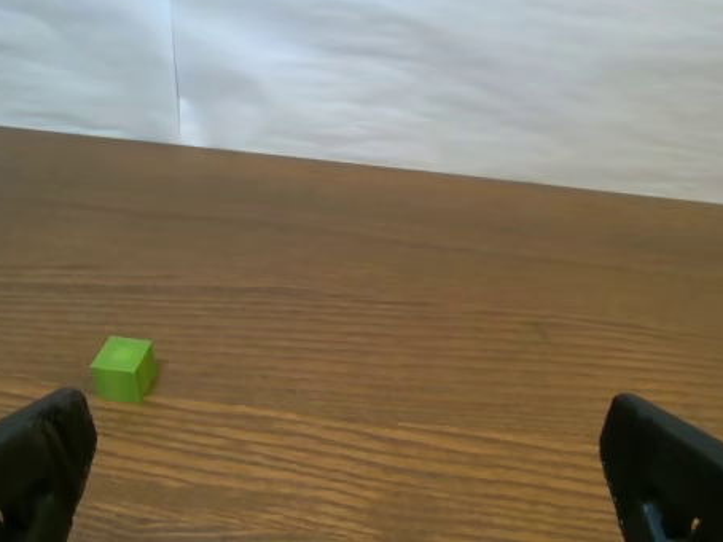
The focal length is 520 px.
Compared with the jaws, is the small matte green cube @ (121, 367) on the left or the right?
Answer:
left
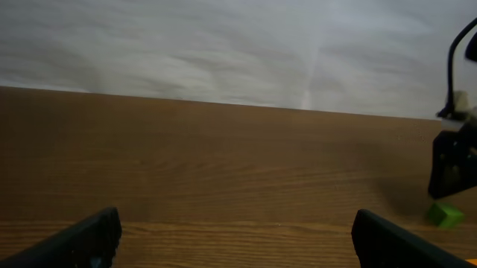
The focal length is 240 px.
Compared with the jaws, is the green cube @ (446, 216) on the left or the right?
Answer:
right
